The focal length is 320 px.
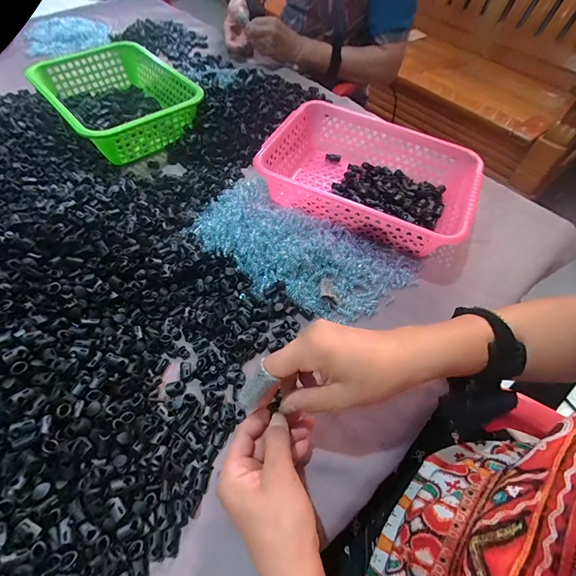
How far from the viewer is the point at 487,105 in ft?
3.89

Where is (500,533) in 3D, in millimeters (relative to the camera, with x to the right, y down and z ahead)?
(139, 160, 211)

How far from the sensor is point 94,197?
42.0cm

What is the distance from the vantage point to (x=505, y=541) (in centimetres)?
20.8

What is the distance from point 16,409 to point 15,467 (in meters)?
0.05

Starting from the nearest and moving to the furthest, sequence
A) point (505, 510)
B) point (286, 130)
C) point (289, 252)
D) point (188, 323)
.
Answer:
point (505, 510)
point (188, 323)
point (289, 252)
point (286, 130)

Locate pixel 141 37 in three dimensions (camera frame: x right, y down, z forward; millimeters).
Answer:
(-388, -664, 859)

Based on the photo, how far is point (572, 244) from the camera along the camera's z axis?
540 mm

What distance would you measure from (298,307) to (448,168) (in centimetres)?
35.9

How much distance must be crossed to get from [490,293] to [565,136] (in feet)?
2.95

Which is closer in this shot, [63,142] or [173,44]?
[63,142]

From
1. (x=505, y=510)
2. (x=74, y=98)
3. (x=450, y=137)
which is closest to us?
(x=505, y=510)

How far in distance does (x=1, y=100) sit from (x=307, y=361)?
2.351ft

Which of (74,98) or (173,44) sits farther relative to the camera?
(173,44)

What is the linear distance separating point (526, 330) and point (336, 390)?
192mm

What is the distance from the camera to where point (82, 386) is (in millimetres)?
324

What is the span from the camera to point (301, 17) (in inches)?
35.31

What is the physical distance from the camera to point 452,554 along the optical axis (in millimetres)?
260

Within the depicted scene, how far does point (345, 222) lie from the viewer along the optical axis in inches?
18.93

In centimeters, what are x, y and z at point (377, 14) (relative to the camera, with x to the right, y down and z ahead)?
(25.1, -76.3, 90.3)

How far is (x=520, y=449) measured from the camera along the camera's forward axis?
1.103ft

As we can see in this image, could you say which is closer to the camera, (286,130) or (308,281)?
(308,281)

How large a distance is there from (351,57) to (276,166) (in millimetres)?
546
